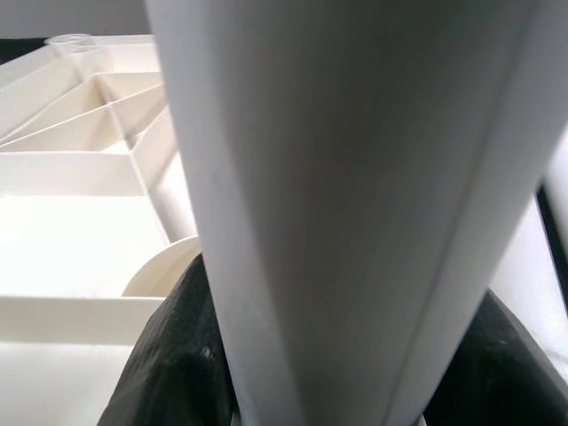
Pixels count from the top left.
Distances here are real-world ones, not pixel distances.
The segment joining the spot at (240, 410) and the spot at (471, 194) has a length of 5.4 cm.
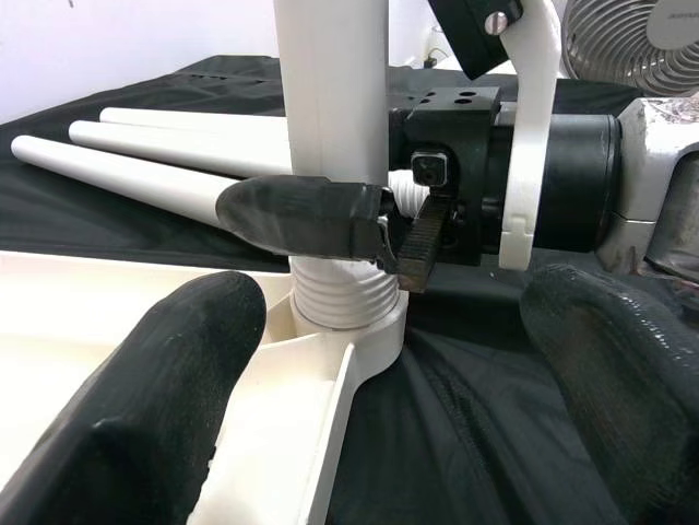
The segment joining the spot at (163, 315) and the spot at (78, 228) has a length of 33.5 cm.
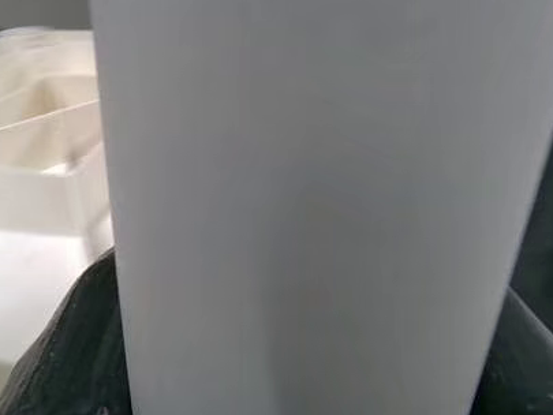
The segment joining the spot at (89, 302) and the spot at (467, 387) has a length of 4.4 cm.
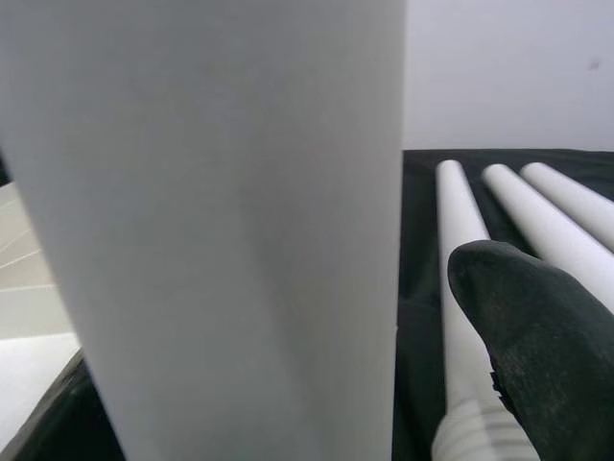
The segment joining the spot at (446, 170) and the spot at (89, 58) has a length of 44.1 cm.
